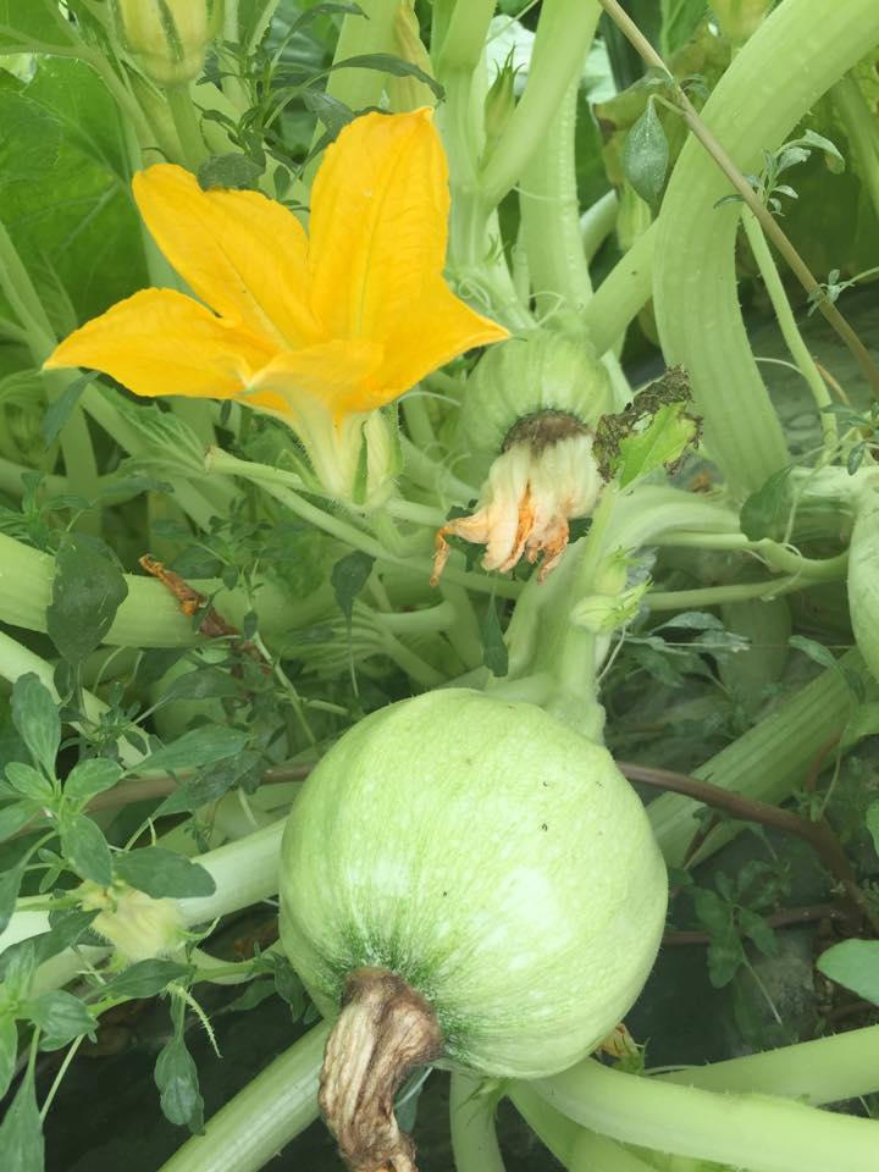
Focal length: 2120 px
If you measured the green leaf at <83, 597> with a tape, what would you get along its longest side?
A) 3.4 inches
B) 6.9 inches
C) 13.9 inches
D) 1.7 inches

D)

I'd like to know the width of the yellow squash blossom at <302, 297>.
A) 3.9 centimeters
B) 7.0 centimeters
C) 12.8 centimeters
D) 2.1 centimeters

C)

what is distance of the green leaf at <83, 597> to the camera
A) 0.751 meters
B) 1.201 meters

A)

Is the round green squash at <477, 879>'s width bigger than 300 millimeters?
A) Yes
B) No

B)

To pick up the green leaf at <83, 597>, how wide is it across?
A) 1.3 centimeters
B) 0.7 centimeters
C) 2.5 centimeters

C)

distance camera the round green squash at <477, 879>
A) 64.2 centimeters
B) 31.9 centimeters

A)

